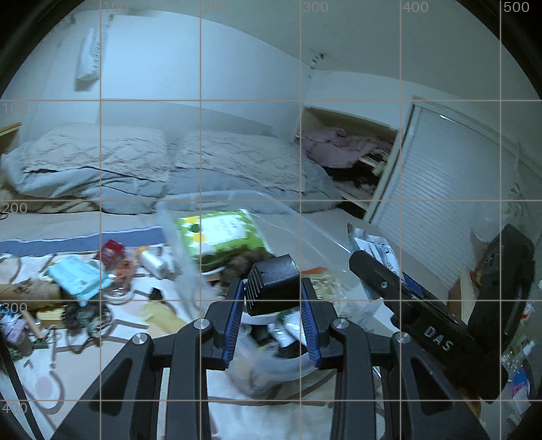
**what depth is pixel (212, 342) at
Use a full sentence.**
The distance from the camera to pixel (212, 342) is 7.2 centimetres.

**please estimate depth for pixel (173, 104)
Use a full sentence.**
The photo places pixel (173, 104) at a depth of 90.3 centimetres.

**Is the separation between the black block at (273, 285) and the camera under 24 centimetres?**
yep

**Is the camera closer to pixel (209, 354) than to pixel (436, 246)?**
yep

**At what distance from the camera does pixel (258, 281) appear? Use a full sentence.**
From the look of it, pixel (258, 281) is 10.8 centimetres from the camera.

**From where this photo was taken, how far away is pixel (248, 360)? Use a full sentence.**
The distance from the camera to pixel (248, 360) is 15.2 centimetres.

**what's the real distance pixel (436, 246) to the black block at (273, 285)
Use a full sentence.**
A string stretched from pixel (436, 246) to the black block at (273, 285) would measure 114.5 centimetres.

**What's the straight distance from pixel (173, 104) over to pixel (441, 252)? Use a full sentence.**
Measured point to point, pixel (173, 104) and pixel (441, 252) are 165.3 centimetres apart.

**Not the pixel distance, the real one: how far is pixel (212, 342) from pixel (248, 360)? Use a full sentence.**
The 3D distance between pixel (212, 342) and pixel (248, 360) comes to 10.3 centimetres.

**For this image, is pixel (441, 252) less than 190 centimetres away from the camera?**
yep

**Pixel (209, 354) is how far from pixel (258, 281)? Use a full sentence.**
The actual distance between pixel (258, 281) and pixel (209, 354) is close to 5.0 centimetres.

